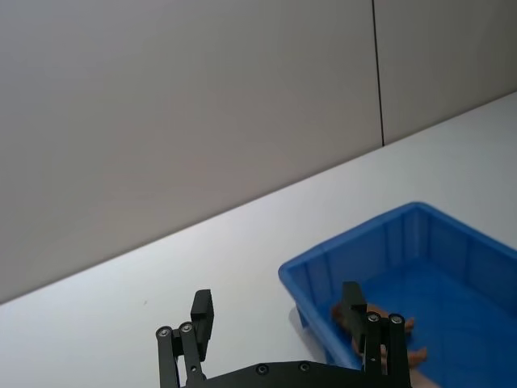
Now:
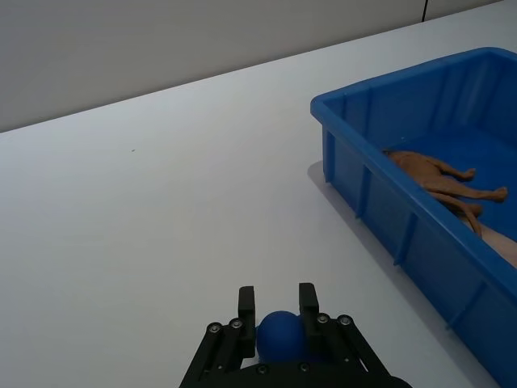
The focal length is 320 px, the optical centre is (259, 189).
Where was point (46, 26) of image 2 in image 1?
[76, 205]
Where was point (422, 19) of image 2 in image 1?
[382, 143]
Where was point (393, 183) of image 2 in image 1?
[335, 355]
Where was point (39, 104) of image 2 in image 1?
[67, 263]
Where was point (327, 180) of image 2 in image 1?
[304, 326]
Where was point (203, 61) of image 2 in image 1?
[201, 207]
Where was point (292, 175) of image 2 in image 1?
[275, 320]
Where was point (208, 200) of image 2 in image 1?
[206, 353]
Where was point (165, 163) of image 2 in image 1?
[170, 316]
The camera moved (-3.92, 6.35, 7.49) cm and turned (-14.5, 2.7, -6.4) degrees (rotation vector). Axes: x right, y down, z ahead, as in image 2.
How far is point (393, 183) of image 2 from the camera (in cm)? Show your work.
In image 1: (335, 355)
Lens distortion: small
Without the rotation = (335, 355) rotated by (14.5, -2.7, 6.4) degrees = (300, 267)
Shift in x = 300 - 393 = -93 px
Pixels from centre = 300 - 259 = 41 px
Depth = (focal length * move right - pixels from centre * move ahead) / shift = (320 * (-3.92) - 41 * 7.49) / (-93) = (-1254.4 - 307.09) / (-93) = -1561.49 / (-93) = 16.8 cm
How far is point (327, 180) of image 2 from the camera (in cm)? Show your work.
In image 1: (304, 326)
Lens distortion: small
Without the rotation = (304, 326) rotated by (14.5, -2.7, 6.4) degrees = (276, 241)
Shift in y = 241 - 180 = 61 px
Pixels from centre = 241 - 189 = 52 px
Depth = (focal length * move down - pixels from centre * move ahead) / shift = (320 * 6.35 - 52 * 7.49) / 61 = (2032 - 389.48) / 61 = 1642.52 / 61 = 26.9 cm
